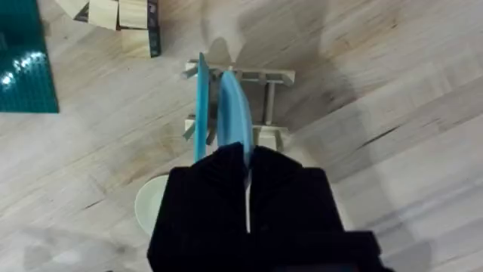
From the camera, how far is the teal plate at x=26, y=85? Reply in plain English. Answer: In camera coordinates, the teal plate at x=26, y=85 has a depth of 13.6 inches.
